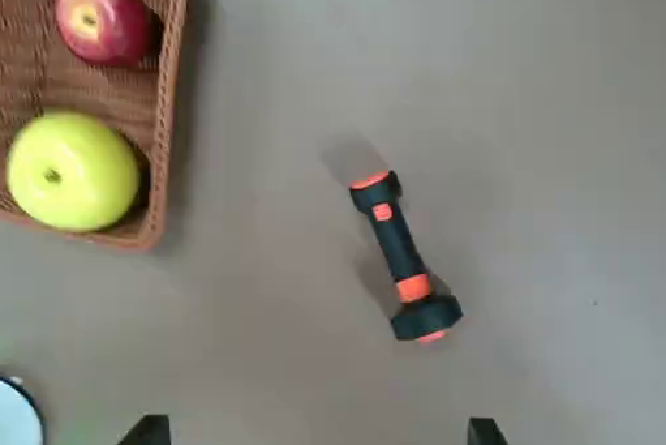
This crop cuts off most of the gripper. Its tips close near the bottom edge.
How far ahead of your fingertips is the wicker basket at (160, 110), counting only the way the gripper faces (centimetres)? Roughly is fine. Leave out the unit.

33

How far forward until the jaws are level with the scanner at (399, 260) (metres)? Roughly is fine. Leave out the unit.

0.34

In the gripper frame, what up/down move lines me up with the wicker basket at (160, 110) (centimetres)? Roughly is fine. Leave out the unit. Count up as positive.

15

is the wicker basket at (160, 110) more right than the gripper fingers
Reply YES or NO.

NO

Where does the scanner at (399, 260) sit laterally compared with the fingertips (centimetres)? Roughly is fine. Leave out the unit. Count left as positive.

-5

